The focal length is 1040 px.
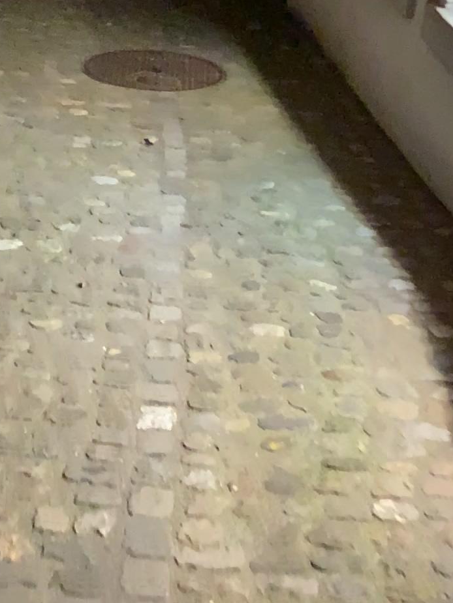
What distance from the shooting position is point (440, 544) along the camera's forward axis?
1912 mm

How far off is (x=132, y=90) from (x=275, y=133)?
81cm

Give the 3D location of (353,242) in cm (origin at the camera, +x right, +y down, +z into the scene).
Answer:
(40, -19, 328)

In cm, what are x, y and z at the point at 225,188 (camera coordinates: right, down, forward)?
(0, -40, 366)

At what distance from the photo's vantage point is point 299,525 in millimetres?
1960

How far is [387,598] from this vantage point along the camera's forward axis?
1.77 meters

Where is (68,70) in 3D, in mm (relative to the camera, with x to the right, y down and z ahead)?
(-745, -1092, 4982)

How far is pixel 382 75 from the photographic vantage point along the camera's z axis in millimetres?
4443

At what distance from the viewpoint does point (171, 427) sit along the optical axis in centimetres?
225

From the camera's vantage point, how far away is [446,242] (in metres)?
3.33

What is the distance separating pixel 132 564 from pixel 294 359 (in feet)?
2.80

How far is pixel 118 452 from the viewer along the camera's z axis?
2.16m

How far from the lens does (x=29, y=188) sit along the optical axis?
352 cm

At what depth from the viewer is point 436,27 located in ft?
12.2
